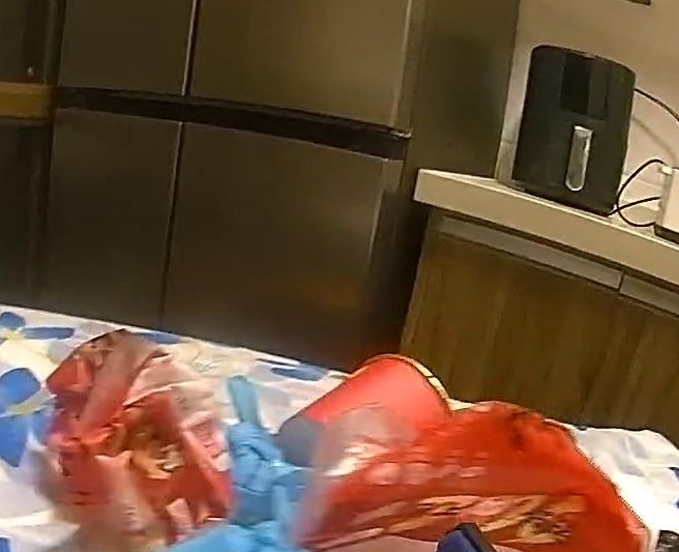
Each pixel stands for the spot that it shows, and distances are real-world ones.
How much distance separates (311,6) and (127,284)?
0.58 metres

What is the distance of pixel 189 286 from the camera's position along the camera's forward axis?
3.412ft

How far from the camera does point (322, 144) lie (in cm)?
90.7

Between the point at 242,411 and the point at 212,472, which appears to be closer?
the point at 212,472

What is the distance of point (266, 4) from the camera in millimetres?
906

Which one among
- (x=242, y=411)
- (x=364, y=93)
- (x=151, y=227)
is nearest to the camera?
(x=242, y=411)

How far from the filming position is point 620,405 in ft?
2.90

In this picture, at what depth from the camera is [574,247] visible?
887 millimetres

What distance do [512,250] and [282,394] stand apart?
1.971 feet

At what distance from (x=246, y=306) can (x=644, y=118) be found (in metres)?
0.98

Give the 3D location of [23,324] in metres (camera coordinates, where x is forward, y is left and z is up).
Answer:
(0.451, 0.243, -0.034)

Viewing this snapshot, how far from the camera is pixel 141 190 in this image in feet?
3.48

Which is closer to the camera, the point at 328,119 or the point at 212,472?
the point at 212,472

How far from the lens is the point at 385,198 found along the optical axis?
0.90 m

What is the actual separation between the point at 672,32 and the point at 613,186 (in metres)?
0.45

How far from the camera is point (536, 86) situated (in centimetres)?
119.0

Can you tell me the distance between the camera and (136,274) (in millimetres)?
1092

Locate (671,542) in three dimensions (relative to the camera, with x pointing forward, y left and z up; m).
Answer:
(0.284, -0.184, -0.127)

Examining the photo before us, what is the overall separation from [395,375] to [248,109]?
27.48 inches

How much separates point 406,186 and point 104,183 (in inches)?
21.40

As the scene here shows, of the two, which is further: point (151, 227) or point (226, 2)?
point (151, 227)

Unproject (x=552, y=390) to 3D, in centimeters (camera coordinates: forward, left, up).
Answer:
(93.3, -33.1, -16.2)

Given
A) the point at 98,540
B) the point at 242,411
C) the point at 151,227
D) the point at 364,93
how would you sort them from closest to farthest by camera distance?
1. the point at 98,540
2. the point at 242,411
3. the point at 364,93
4. the point at 151,227
